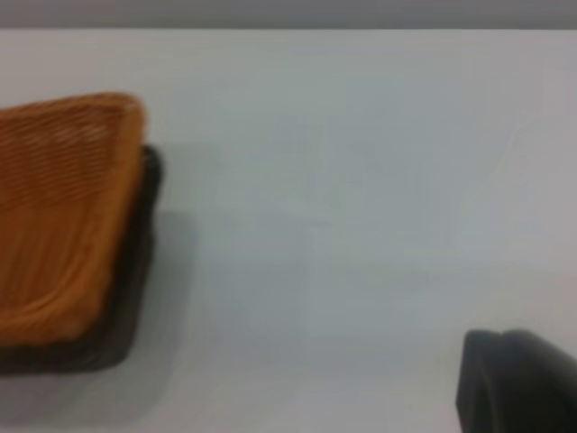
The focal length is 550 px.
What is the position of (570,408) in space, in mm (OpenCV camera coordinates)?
(48, 31, 92)

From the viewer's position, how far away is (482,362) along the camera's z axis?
0.361ft

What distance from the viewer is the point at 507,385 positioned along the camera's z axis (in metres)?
0.097

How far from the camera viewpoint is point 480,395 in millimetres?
110

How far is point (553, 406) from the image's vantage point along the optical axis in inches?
3.59

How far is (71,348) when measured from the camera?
33.3 centimetres

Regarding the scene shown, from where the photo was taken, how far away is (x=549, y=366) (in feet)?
0.343

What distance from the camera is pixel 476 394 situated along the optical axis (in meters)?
0.114

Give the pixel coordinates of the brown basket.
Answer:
(54,216)

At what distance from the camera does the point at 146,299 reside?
0.419 m
